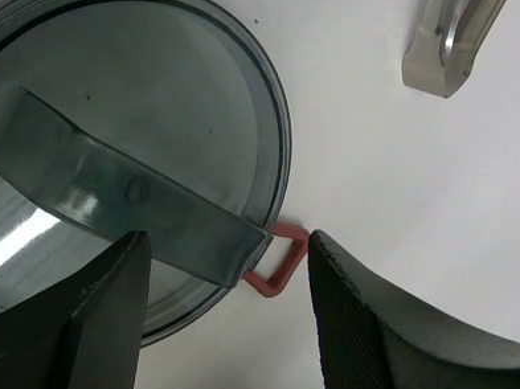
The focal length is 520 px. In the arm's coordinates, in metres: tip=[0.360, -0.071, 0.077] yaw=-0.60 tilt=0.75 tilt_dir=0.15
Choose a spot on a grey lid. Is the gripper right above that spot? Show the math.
Grey lid: pixel (118, 70)
Spot straight below the gripper: (196, 222)
Offset right in the image: about -0.003 m
Offset up in the image: about 0.042 m
Image right, in the arm's axes = (cos(yaw), sin(yaw)) = (cos(-0.60), sin(-0.60)) = (0.825, -0.565)
Image up, in the arm's axes = (-sin(yaw), cos(yaw)) = (0.565, 0.825)
Move = offset right * image right + offset up * image up = -0.003 * (0.825, -0.565) + 0.042 * (0.565, 0.825) = (0.021, 0.036) m
Goal = tip + move = (0.360, -0.071) + (0.021, 0.036) = (0.381, -0.035) m
Distance to move = sqrt(0.021^2 + 0.036^2) = 0.042 m
Lined up (within 0.02 m)? 0.042 >= 0.02, so no
